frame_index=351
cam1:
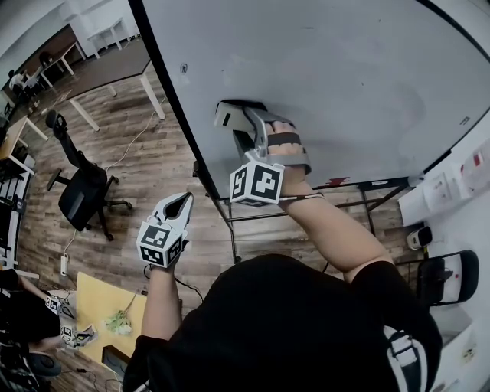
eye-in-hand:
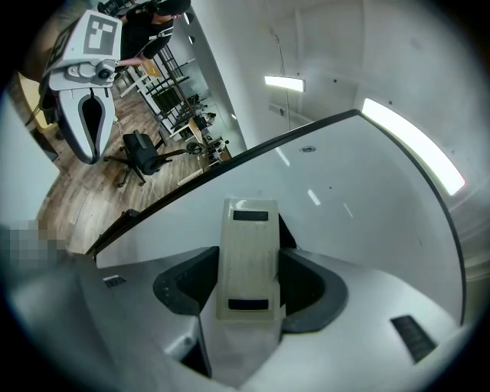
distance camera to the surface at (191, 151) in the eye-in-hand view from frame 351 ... 133.7 centimeters
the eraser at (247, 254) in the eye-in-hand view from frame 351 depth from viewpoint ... 7.2 centimeters
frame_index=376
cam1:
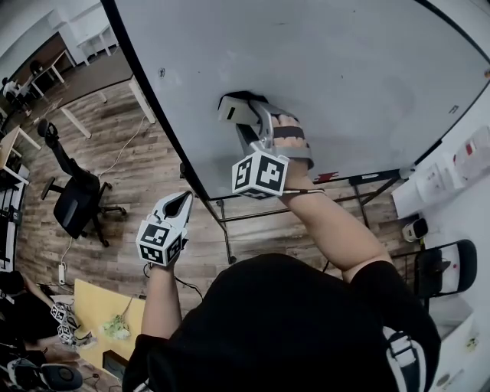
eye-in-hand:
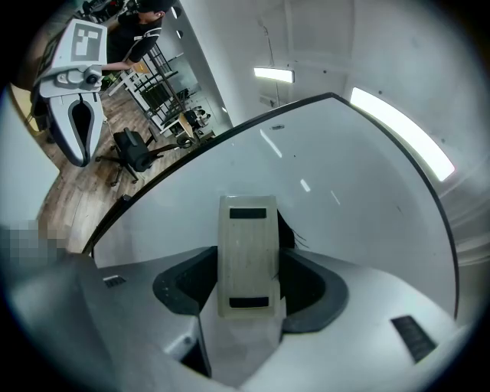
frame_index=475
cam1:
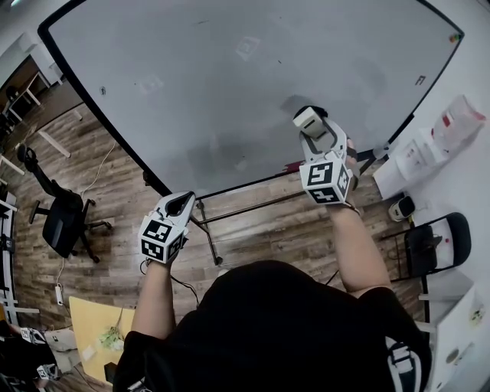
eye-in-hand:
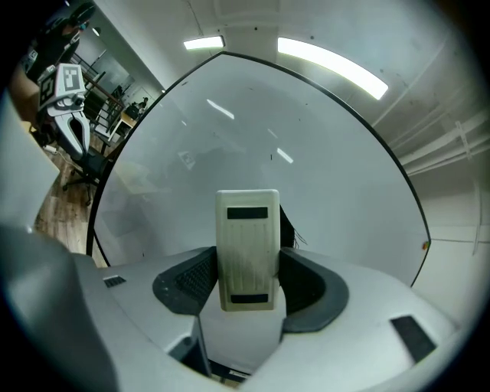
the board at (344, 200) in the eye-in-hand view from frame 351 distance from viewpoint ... 12.1 centimeters
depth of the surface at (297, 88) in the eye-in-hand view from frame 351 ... 147.0 centimeters
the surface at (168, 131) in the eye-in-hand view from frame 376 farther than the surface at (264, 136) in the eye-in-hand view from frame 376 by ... 303.5 centimeters
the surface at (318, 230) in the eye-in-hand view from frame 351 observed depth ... 11.5 centimeters
